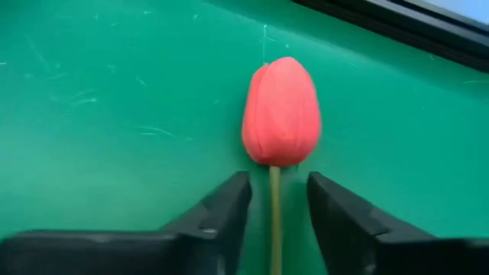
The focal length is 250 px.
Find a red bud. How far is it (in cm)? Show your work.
Location: (283, 115)
Edge pixels: (281, 58), (281, 166)
Apparent span = 166 - 58 = 108 px
Real span ~ 4.3 cm
Depth = focal length * real span / apparent span = 250 * 4.3 / 108 = 10.0 cm
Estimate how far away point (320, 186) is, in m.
0.087
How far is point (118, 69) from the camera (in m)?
0.113
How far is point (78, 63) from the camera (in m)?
0.110
